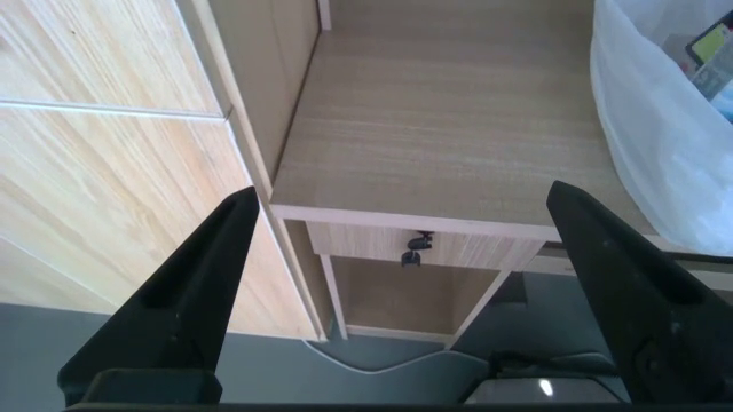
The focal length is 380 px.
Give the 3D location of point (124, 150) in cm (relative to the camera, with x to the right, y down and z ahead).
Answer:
(-22.2, -6.3, 36.1)

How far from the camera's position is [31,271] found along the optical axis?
2.444ft

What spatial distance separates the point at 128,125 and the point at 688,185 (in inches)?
19.16

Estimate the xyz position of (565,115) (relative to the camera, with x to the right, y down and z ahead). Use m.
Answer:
(0.253, -0.125, 0.465)

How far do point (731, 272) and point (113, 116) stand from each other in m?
0.675

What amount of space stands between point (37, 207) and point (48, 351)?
0.761 meters

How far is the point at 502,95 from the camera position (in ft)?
1.584

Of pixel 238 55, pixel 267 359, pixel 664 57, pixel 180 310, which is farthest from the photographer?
pixel 267 359

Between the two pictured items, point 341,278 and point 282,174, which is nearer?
point 282,174

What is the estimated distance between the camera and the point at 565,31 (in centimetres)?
56.1

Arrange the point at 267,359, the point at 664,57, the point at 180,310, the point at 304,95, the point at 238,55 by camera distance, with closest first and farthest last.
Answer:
the point at 180,310 < the point at 238,55 < the point at 664,57 < the point at 304,95 < the point at 267,359

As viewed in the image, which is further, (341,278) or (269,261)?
(341,278)

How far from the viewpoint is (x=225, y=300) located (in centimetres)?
10.2

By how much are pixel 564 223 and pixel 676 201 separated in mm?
311

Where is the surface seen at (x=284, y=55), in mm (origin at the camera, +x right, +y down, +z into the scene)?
(-83, -178, 419)

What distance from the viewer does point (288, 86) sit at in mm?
438

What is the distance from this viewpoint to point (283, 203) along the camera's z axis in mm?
396

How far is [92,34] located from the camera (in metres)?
0.258

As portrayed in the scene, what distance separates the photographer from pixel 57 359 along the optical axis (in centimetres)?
100.3

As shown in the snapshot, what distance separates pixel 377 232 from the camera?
437 millimetres

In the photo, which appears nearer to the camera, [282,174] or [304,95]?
[282,174]

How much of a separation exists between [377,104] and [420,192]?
14.1cm

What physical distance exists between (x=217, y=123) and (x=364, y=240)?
0.717ft
